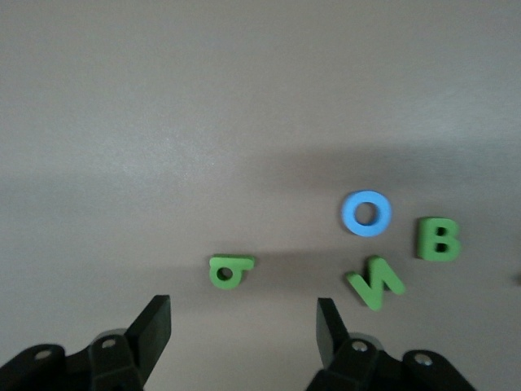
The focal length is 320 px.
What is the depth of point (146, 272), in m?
0.243
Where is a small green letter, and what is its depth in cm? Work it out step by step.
Position in the image: (438, 244)
Edges: (438, 217), (438, 261)
Size in the image = 261 - 217 = 44 px
True size ≈ 3.1 cm
Depth = focal length × true size / size in the image = 320 × 3.1 / 44 = 22.5 cm
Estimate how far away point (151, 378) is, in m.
0.254
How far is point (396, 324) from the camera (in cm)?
24.0
